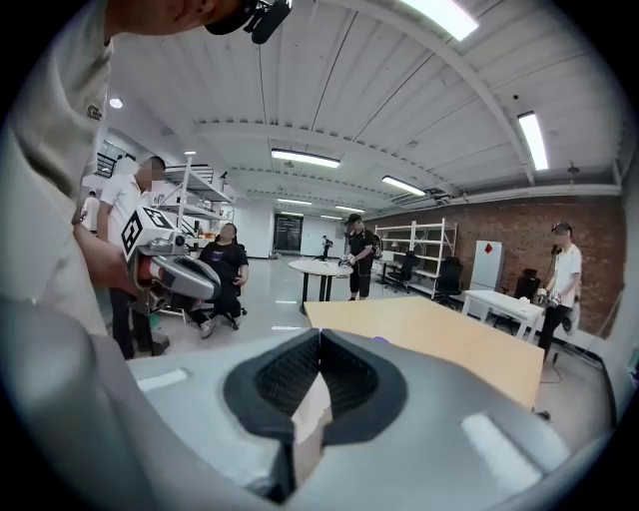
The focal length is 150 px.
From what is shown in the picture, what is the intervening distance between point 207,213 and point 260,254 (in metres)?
3.67

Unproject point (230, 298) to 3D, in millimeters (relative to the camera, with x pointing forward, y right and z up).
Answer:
(1744, -1184, -575)

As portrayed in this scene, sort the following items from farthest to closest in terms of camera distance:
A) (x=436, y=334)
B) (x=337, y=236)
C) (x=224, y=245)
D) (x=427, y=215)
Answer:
(x=337, y=236) > (x=427, y=215) > (x=224, y=245) > (x=436, y=334)

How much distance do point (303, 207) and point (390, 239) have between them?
3.68m

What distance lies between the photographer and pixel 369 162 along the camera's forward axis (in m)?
3.10

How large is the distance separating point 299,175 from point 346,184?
1591mm

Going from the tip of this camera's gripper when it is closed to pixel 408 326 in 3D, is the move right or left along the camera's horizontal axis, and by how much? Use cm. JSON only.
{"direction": "right", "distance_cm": 49.0}

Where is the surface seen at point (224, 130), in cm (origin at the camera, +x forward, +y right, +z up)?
(187.4, -167.1, 215.9)

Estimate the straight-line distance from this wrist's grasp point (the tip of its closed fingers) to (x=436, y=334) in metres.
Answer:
0.87

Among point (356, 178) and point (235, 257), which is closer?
point (235, 257)

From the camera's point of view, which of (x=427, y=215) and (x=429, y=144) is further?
(x=427, y=215)

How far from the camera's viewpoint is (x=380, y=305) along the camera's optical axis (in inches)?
39.39

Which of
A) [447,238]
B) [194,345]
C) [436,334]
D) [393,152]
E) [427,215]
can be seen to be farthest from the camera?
[427,215]

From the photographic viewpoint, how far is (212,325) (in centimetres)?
156.5

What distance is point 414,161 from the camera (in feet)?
8.59

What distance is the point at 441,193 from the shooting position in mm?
3425

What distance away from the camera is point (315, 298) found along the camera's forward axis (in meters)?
3.29

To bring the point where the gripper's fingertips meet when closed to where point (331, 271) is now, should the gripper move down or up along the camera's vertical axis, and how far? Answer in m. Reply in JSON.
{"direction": "down", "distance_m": 0.191}

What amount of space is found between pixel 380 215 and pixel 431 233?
2389 mm

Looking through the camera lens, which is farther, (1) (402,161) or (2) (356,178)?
(2) (356,178)

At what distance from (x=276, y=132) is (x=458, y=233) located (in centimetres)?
515.6

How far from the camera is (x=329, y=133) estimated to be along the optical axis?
7.427 feet

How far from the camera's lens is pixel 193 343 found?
1.26 m

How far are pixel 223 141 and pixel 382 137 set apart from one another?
10.536 ft

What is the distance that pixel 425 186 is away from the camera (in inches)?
143.96

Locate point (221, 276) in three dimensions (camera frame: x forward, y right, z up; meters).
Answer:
(1.702, -1.273, -0.282)

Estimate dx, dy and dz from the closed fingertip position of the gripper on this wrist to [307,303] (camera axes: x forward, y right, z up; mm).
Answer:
(861, -85, -273)
